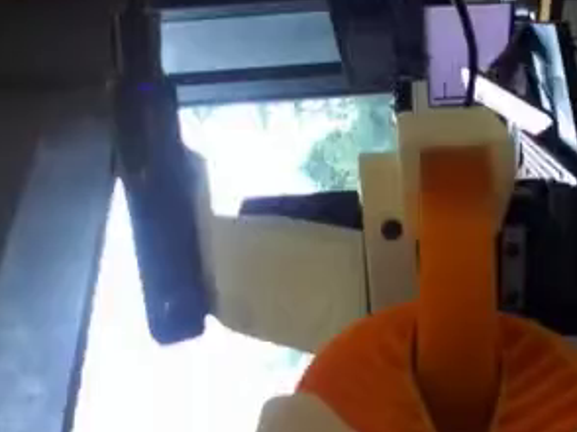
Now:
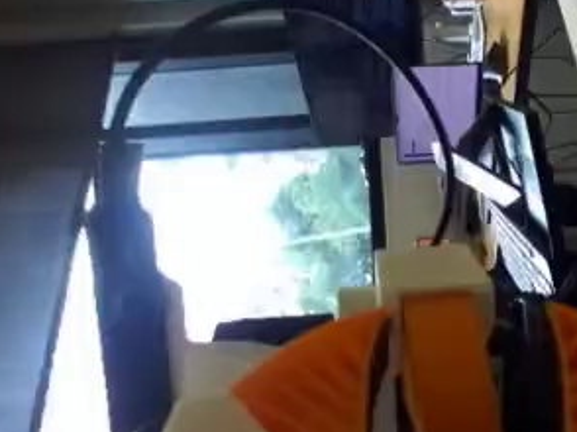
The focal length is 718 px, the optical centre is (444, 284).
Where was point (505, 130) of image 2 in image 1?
[536, 55]
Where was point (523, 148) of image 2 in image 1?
[554, 68]
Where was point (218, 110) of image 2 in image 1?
[251, 58]
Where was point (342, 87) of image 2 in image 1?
[372, 29]
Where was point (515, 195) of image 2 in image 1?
[546, 122]
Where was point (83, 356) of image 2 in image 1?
[123, 300]
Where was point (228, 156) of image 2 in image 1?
[260, 104]
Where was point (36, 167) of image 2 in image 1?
[73, 115]
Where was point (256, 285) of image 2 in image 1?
hidden
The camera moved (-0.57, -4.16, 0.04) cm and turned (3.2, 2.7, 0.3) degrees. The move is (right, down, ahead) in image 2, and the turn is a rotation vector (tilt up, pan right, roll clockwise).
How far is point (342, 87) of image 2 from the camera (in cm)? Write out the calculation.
Match in image 1: (372, 29)
Lens distortion: small
Corrected for the turn = (372, 29) rotated by (-3.2, -2.7, -0.3) degrees = (338, 72)
Shift in y = 72 - 87 = -15 px
Pixels from centre = 72 - 284 = -212 px
Depth = (focal length * move down - pixels from centre * move ahead) / shift = (718 * (-4.16) - (-212) * 0.04) / (-15) = (-2986.88 - (-8.48)) / (-15) = -2978.4 / (-15) = 198.6 cm
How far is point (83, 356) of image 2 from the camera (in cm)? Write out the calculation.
Match in image 1: (123, 300)
Lens distortion: small
Corrected for the turn = (123, 300) rotated by (-3.2, -2.7, -0.3) degrees = (81, 343)
Shift in y = 343 - 356 = -13 px
Pixels from centre = 343 - 284 = 59 px
Depth = (focal length * move down - pixels from centre * move ahead) / shift = (718 * (-4.16) - 59 * 0.04) / (-13) = (-2986.88 - 2.36) / (-13) = -2989.24 / (-13) = 229.9 cm
